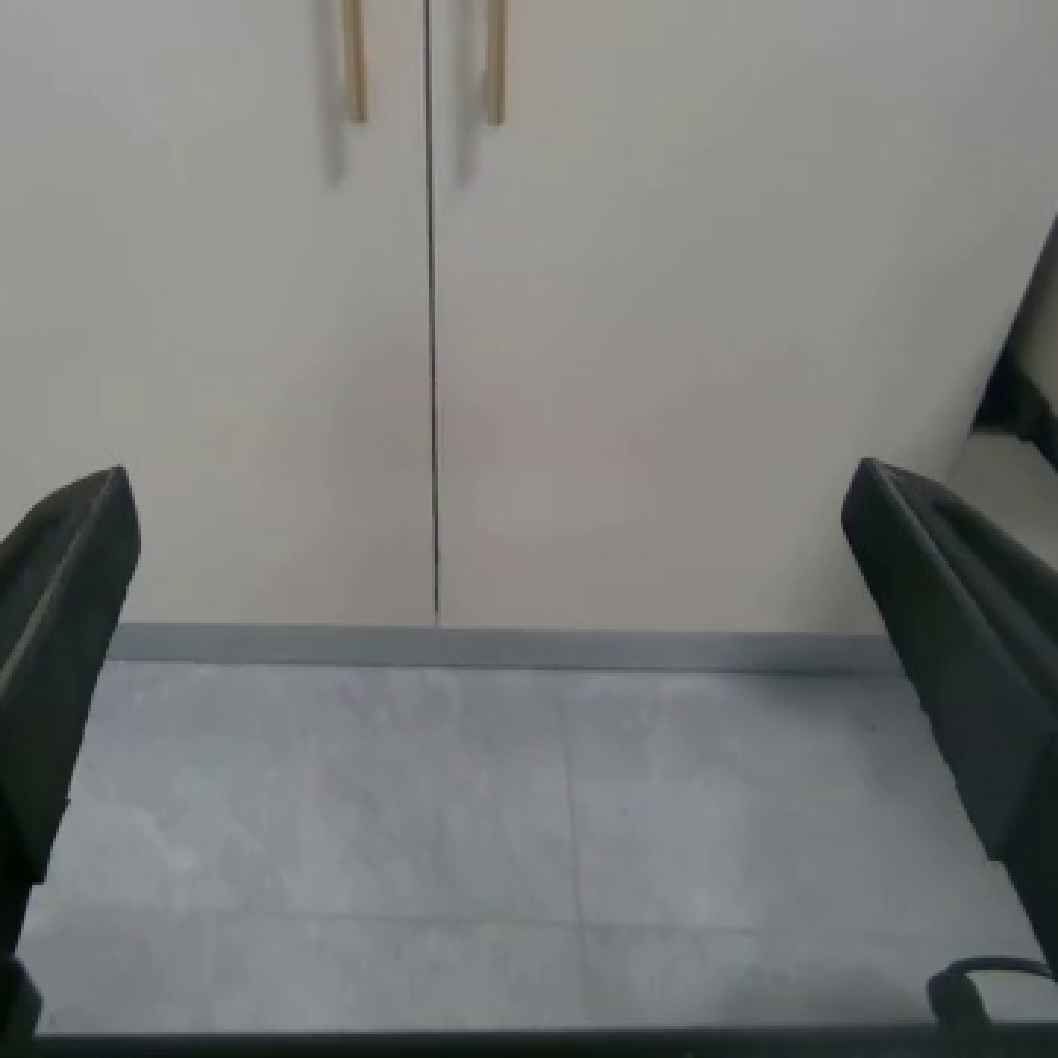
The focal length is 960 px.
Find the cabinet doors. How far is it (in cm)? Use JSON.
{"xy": [665, 295], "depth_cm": 67.2}
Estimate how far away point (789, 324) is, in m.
0.68
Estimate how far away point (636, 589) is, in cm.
86.4
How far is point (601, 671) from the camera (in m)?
1.01
